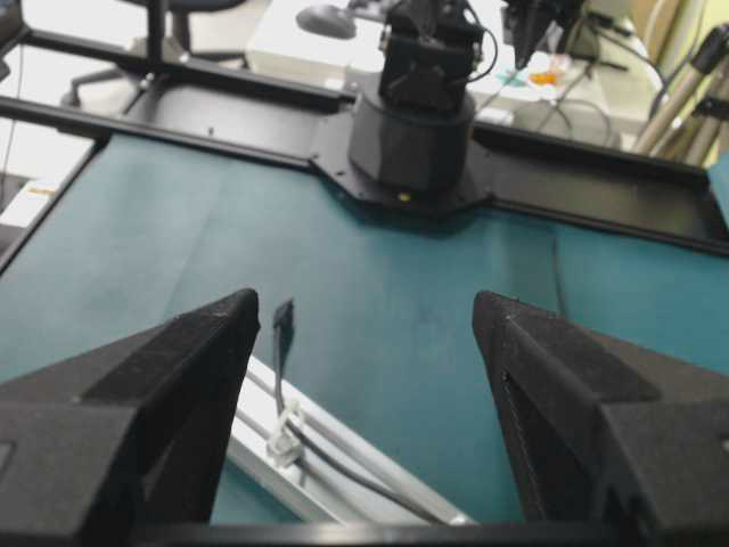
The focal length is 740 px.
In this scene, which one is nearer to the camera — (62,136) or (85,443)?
(85,443)

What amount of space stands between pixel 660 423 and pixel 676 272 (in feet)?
2.412

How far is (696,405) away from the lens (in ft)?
0.284

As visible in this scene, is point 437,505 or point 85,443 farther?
point 437,505

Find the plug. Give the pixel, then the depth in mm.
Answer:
[283, 313], 599 mm

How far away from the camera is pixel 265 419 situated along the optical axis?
0.502 meters

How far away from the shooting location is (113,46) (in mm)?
905

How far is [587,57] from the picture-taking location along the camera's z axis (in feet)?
4.184

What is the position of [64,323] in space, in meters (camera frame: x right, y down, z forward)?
(-0.229, 0.030, 0.571)

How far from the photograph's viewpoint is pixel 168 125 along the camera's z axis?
81.9 cm

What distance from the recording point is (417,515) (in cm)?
47.1

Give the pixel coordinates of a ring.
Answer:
[286,433]

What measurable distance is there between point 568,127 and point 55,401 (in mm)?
1154

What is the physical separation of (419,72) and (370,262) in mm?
189

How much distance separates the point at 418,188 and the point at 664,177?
0.356 meters

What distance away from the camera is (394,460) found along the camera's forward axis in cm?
52.2

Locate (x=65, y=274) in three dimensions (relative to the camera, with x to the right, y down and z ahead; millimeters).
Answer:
(-244, -8, 611)

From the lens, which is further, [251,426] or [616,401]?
[251,426]

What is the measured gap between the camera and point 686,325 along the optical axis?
2.286 feet
